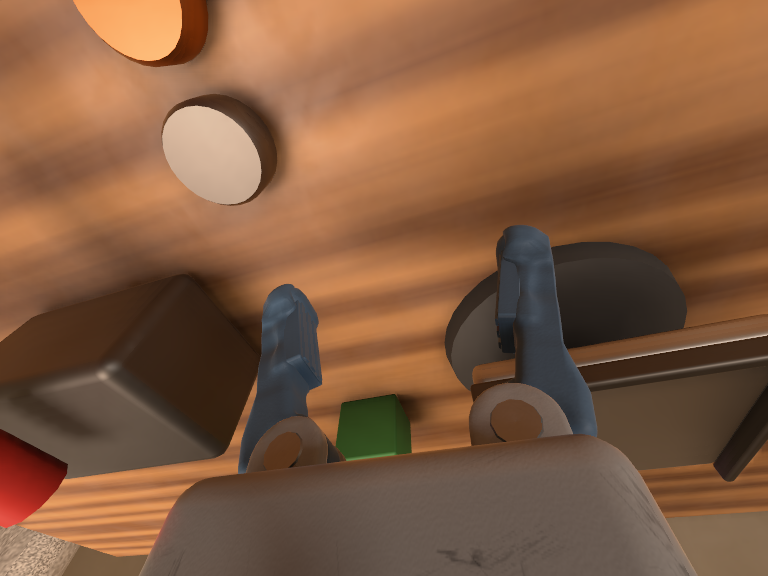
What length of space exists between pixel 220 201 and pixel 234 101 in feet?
0.139

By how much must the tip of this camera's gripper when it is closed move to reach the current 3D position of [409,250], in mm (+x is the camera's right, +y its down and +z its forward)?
(9, -18, 56)

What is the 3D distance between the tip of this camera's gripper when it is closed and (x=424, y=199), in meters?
0.058

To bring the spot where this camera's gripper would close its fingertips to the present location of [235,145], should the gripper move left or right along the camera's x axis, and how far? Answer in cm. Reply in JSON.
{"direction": "left", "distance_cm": 6.7}

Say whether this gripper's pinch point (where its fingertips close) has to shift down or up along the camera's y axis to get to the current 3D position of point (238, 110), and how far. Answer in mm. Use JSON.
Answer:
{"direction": "up", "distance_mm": 68}

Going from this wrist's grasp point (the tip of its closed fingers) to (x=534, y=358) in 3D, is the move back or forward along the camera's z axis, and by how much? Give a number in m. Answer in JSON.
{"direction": "back", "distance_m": 0.052}

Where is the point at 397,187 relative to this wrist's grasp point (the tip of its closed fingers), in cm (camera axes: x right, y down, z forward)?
(0.1, -4.6, 3.4)

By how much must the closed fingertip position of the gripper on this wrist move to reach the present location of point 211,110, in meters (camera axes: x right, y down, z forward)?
(-0.072, -0.065, -0.001)

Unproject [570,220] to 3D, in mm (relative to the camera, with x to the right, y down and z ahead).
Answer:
(98, -36, 166)

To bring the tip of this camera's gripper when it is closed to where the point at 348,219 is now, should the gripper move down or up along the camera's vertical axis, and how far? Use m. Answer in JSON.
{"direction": "up", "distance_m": 0.033}

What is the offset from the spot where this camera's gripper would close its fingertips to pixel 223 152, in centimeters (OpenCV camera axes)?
(-7.3, -5.3, 0.9)

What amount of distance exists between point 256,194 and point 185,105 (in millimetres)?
40

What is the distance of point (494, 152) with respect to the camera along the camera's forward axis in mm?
146

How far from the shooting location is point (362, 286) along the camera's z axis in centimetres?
19.6

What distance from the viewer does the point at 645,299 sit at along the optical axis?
0.175 m

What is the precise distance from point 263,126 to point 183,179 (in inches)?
1.67

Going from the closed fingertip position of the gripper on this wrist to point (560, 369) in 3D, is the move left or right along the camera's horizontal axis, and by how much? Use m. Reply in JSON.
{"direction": "right", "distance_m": 0.032}

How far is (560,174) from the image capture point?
151 millimetres

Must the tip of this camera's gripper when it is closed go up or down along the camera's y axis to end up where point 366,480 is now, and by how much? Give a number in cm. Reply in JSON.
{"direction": "down", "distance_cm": 3.2}

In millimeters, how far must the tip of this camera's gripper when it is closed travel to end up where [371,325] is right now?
99
